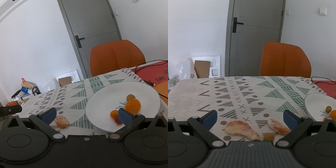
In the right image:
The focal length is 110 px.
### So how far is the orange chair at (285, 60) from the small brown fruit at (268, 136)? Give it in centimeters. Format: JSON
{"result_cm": 74.6}

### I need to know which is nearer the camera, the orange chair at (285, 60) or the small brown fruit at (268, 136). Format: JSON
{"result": "small brown fruit"}

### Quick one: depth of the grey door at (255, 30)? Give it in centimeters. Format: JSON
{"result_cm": 155.8}

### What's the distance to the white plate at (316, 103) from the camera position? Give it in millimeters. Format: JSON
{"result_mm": 371}

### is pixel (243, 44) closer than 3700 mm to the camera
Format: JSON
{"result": true}

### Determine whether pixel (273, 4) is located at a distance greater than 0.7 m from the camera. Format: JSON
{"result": true}

